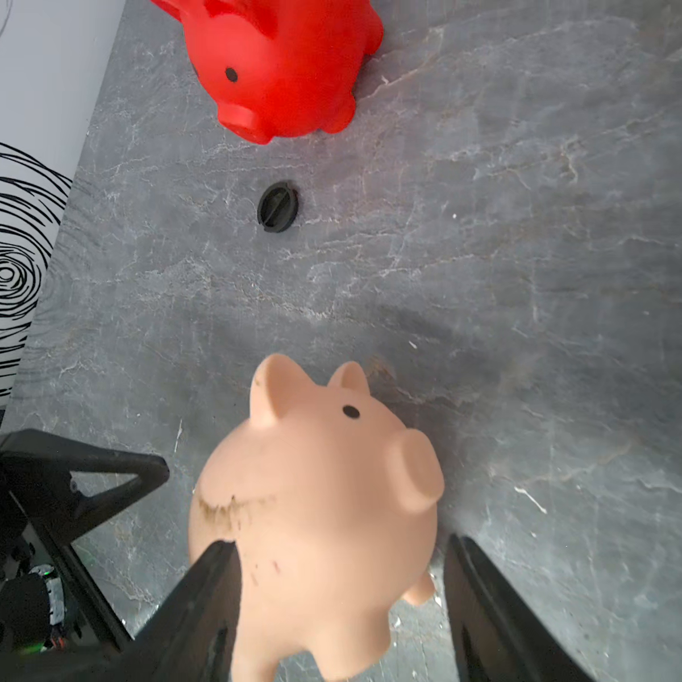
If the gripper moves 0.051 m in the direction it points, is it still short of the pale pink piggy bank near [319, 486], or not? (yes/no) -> No
